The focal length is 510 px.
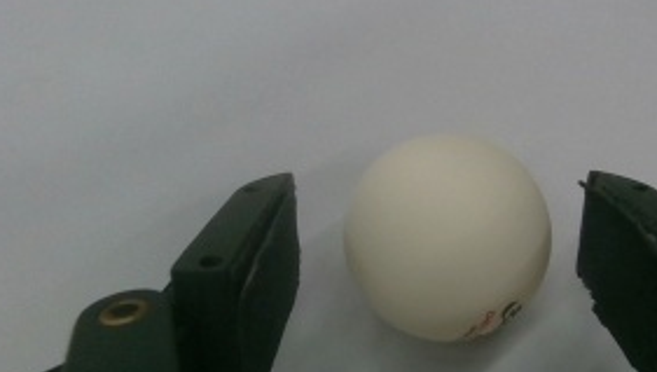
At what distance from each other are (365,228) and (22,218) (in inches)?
3.36

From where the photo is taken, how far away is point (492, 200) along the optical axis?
0.083m

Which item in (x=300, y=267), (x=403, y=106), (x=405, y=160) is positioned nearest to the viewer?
(x=405, y=160)

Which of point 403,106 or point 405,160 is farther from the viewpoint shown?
point 403,106

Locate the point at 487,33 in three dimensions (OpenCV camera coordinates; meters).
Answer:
(0.050, -0.048, 0.154)

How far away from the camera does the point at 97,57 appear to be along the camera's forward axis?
15.1 centimetres

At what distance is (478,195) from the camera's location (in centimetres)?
8.3

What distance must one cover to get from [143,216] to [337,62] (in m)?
0.067

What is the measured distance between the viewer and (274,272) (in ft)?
0.273

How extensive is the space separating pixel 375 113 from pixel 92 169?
0.073 m

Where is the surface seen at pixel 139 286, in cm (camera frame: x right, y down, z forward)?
(-4.1, 2.2, 11.7)

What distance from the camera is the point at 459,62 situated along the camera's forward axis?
0.148 meters

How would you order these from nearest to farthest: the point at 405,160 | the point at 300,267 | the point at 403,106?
the point at 405,160, the point at 300,267, the point at 403,106

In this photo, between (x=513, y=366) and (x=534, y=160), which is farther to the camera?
(x=534, y=160)

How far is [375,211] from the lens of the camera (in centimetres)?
8.9

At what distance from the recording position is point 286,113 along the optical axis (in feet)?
0.459

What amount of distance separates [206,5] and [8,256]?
0.289ft

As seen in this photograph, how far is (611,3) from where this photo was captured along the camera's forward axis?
16.0 cm

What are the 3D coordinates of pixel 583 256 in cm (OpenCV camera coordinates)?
(4.7, 1.3, 9.0)

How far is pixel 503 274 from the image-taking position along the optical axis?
0.271 ft

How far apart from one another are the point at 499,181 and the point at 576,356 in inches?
1.96
